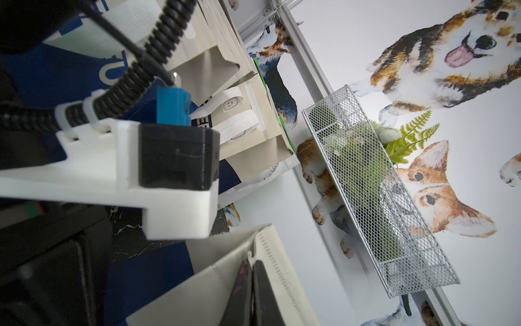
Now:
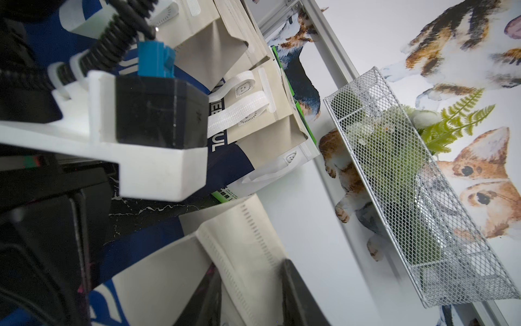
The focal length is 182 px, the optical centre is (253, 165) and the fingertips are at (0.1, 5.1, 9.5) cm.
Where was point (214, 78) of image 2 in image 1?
[203, 95]
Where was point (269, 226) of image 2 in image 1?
[282, 252]
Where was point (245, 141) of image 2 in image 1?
[233, 157]
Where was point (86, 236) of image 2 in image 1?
[90, 279]
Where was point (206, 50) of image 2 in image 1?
[197, 69]
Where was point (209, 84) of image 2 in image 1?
[198, 101]
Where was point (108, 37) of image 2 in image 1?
[126, 82]
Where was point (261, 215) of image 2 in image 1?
[276, 242]
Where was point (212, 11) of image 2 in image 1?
[208, 37]
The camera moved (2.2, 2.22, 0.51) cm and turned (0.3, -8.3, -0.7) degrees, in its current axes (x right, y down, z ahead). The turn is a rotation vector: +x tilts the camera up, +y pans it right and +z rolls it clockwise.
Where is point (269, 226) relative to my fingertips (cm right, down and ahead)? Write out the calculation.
Same point in image 1: (282, 252)
Lens distortion: small
Corrected for the turn = (282, 252) rotated by (-0.3, 8.3, 0.7) degrees = (309, 257)
Shift in x = 309 - 269 = 40 px
Pixels from centre = 309 - 253 = 56 px
Depth = (focal length * move right - pixels from centre * move ahead) / shift = (182 * 2.2 - 56 * 0.51) / 40 = (400.4 - 28.56) / 40 = 371.84 / 40 = 9.3 cm
Right of the camera ≈ 0.8 cm
Down from the camera ≈ 2.9 cm
Offset = (right, down, depth) - fingertips = (0.8, 2.9, 9.3) - (0.1, 5.1, 9.5) = (0.7, -2.2, -0.2) cm
Between the fingers? no
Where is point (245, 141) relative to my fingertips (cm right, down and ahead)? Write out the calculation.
Same point in image 1: (233, 157)
Lens distortion: small, but non-square pixels can throw off triangulation
Depth ≈ 27.9 cm
Right of the camera ≈ -1.2 cm
Down from the camera ≈ -3.3 cm
Offset = (right, down, depth) - fingertips = (-1.2, -3.3, 27.9) - (0.1, 5.1, 9.5) = (-1.3, -8.4, 18.4) cm
Between the fingers? no
